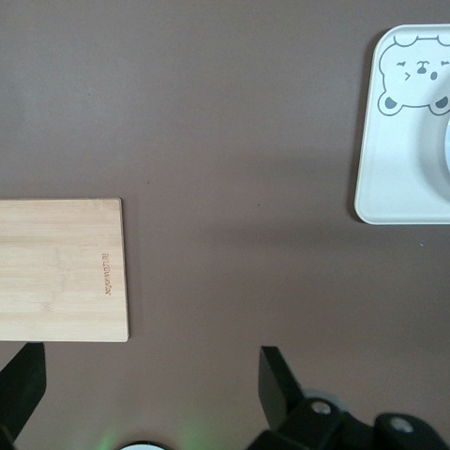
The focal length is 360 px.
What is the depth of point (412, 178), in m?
0.525
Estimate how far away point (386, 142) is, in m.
0.513
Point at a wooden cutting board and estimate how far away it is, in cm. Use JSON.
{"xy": [31, 267], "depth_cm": 56.6}
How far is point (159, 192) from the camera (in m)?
0.543
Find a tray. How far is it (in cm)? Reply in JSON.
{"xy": [398, 158], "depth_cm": 51.8}
